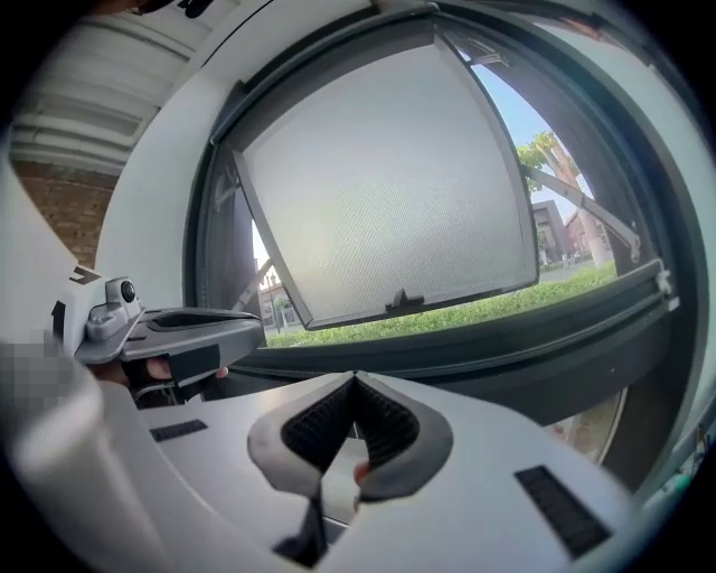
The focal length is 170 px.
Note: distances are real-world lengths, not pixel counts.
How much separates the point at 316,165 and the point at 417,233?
36.3 cm

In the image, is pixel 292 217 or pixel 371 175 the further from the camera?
pixel 292 217

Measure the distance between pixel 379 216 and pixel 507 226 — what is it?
1.130 ft

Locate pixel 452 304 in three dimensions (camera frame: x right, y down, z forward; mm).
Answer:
(266, 48, 441)

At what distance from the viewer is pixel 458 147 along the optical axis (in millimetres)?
314

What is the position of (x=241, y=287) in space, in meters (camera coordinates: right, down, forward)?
(-0.366, -0.003, 0.466)

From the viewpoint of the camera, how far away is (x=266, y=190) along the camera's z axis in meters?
0.51

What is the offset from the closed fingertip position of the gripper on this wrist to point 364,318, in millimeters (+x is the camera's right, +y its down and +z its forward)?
(25, 46, 438)

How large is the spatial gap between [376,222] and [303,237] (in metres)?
0.25

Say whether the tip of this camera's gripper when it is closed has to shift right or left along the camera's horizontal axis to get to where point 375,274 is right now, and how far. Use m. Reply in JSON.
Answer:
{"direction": "right", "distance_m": 0.058}

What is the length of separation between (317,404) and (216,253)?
52.1 centimetres

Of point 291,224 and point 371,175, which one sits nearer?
point 371,175

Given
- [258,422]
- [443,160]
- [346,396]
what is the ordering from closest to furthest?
[258,422] → [346,396] → [443,160]

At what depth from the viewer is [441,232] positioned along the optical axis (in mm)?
407

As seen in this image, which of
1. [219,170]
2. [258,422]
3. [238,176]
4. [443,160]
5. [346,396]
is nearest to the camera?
[258,422]

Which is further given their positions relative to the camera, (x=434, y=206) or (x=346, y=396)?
(x=434, y=206)

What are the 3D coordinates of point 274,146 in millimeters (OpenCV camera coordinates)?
(-286, -485, 441)

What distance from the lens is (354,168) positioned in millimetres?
412

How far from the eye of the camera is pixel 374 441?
82mm

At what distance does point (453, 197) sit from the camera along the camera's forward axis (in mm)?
366

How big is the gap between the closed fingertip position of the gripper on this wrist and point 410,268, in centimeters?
40.4

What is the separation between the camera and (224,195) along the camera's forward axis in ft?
1.41

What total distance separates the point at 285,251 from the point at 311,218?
6.30 inches

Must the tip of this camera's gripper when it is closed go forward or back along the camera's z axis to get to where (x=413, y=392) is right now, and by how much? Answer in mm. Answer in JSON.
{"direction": "back", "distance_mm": 27}

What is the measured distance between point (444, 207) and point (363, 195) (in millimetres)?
221

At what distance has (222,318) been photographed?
0.14 m

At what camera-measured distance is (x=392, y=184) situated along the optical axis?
40.2 cm
